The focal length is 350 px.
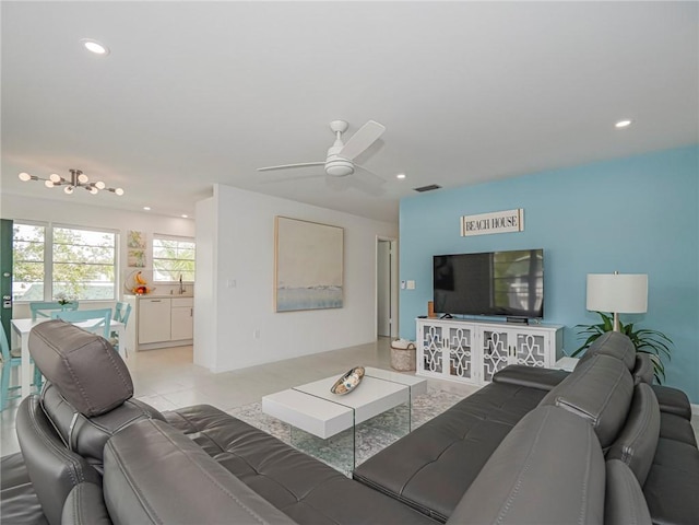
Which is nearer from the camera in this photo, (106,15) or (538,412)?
(538,412)

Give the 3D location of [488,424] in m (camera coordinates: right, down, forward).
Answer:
(0.74, 0.86, 1.88)

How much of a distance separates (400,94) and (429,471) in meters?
2.24

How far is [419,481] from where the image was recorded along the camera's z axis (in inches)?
53.5

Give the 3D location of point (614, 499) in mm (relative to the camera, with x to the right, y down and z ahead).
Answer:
(554, 494, 740)

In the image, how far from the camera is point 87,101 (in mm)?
2541

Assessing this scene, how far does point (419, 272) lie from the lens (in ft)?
17.0

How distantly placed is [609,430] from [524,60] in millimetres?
1965

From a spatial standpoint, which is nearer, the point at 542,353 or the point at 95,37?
the point at 95,37

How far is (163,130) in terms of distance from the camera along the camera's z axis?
119 inches

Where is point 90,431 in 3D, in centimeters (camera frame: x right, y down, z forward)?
(-77, 50, 105)

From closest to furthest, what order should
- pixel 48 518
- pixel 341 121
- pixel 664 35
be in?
1. pixel 48 518
2. pixel 664 35
3. pixel 341 121

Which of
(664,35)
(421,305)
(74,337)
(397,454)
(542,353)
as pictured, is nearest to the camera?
(74,337)

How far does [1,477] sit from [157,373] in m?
3.62

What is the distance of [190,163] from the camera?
3.85 meters

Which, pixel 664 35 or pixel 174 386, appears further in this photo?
pixel 174 386

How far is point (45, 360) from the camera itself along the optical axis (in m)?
1.18

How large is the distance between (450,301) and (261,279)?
104 inches

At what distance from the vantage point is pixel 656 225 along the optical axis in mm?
3475

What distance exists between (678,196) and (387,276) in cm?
509

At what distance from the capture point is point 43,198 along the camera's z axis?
5.52 meters

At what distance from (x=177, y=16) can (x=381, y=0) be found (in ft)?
3.25

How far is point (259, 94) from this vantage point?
96.6 inches
